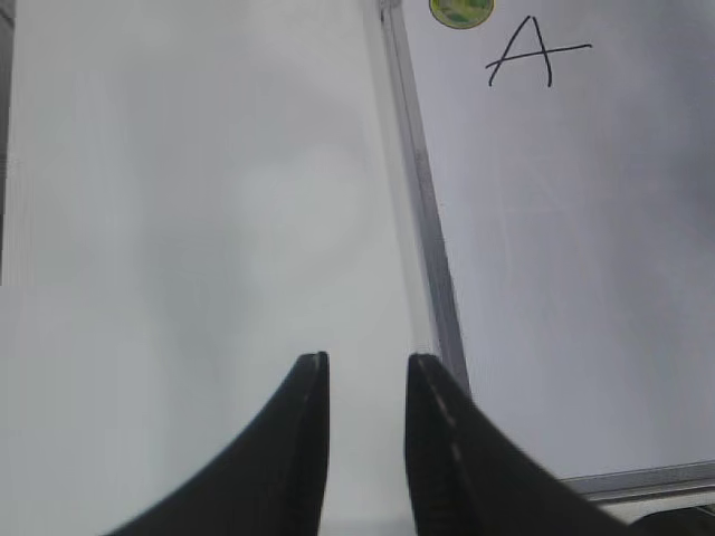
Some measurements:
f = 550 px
Say the depth of the bare white table at 201,223. Measure in cm. About 44.8cm.
Does the gap between the lens and the spot at 135,210 exceed 70cm? True or false? False.
Estimate the distance between the camera and the spot at 362,308. Measure in cm. About 42.3cm.
Can you tell how far the spot at 102,491 is from the camera in cm? About 39.2cm.
Depth estimate for the spot at 584,63, please. Measure in cm. About 46.8cm.
In this picture, how far from the camera is the spot at 183,105 in cm? About 48.0cm.
what is distance of the spot at 235,420 to the camera
Measure in cm. About 40.3cm.
